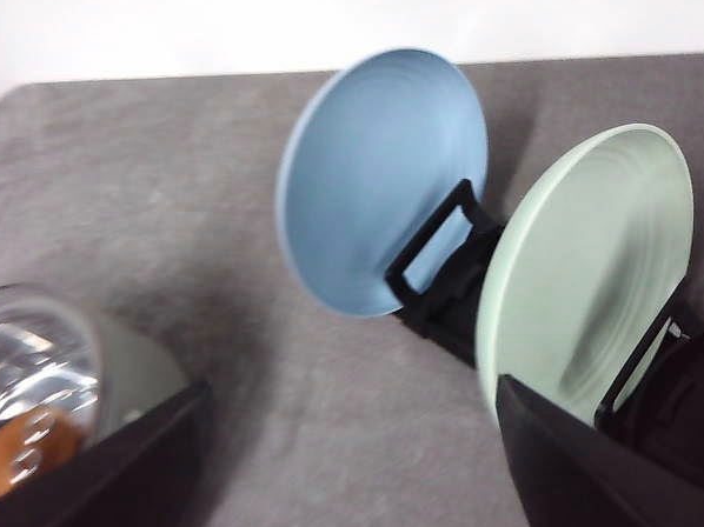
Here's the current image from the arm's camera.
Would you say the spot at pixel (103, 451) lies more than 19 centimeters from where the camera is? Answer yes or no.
no
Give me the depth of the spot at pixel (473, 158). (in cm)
44.3 centimeters
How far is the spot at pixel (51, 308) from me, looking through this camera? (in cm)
40.7 centimeters
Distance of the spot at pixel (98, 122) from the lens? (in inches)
29.9 inches
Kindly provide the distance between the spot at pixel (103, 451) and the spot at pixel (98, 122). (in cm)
77.6 centimeters
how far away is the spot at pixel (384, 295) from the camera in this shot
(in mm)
436 millimeters
